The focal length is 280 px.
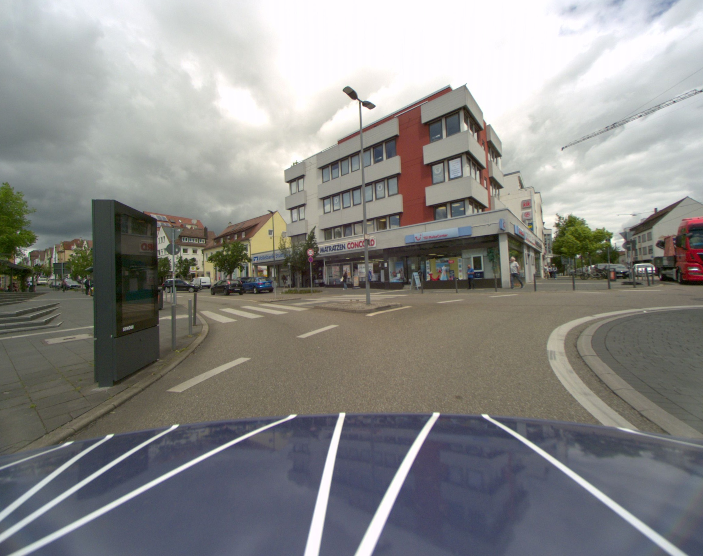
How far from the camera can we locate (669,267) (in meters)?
21.0

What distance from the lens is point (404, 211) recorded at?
83.9 feet

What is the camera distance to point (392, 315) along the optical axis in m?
9.59

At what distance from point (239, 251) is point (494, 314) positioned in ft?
88.5

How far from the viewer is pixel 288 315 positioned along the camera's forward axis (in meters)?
11.0

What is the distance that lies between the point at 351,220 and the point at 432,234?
1089 cm

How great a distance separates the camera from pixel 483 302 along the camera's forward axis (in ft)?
40.7

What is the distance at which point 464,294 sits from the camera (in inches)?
625

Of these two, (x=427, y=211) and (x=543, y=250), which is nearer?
(x=427, y=211)

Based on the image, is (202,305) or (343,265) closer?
(202,305)

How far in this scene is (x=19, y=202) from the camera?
143 ft

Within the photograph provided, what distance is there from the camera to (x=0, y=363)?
5.44 meters

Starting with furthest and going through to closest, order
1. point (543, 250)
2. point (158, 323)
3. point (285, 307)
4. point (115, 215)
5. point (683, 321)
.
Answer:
point (543, 250) → point (285, 307) → point (158, 323) → point (683, 321) → point (115, 215)

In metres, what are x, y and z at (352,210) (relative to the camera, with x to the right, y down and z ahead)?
(0.05, -7.06, 29.01)

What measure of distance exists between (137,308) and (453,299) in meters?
16.1

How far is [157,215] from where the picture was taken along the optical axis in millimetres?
65842

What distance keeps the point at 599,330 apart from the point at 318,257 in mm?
23738

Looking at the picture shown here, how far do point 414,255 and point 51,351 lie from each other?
65.3 ft

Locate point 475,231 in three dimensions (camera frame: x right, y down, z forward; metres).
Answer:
(8.22, -3.11, 18.77)

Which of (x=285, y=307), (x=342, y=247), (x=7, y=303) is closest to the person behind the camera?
(x=285, y=307)

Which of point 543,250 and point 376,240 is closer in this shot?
point 376,240

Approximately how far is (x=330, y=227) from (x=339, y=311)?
71.0 ft

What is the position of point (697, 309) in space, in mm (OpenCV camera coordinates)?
(10603, 967, 8886)
